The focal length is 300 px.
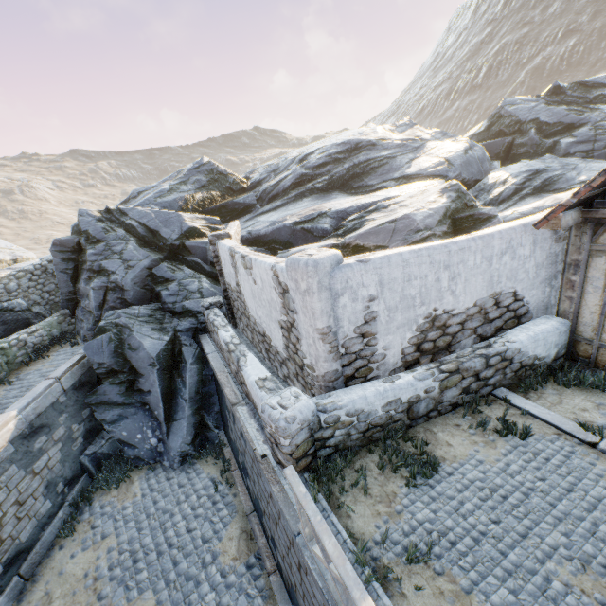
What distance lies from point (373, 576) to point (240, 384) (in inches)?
178

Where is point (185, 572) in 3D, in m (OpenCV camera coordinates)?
(-2.64, 6.02, 6.77)

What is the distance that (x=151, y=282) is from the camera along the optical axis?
11141 mm

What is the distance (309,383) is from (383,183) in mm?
13788

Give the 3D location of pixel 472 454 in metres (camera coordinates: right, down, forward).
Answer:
(2.61, 2.33, 4.68)

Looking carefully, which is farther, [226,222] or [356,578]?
[226,222]

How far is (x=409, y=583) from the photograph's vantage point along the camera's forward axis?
336cm

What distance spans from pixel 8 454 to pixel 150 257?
686 centimetres

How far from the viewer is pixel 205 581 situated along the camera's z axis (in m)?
6.54

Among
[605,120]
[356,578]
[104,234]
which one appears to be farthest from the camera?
[605,120]

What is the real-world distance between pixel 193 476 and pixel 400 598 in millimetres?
7545

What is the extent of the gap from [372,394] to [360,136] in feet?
65.8

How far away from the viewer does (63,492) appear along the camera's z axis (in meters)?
8.63

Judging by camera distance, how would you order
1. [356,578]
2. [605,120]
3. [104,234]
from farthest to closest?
1. [605,120]
2. [104,234]
3. [356,578]

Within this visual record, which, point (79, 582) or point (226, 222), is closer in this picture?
point (79, 582)

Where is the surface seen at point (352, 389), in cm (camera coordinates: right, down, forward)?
(83, 144, 504)

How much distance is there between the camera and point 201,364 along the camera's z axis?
409 inches

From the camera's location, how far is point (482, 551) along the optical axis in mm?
3521

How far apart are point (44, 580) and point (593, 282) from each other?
13.2m

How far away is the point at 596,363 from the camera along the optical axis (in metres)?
5.70

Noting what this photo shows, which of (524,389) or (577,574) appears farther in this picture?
(524,389)

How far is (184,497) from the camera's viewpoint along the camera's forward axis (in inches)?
335

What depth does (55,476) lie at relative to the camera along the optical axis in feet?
27.8
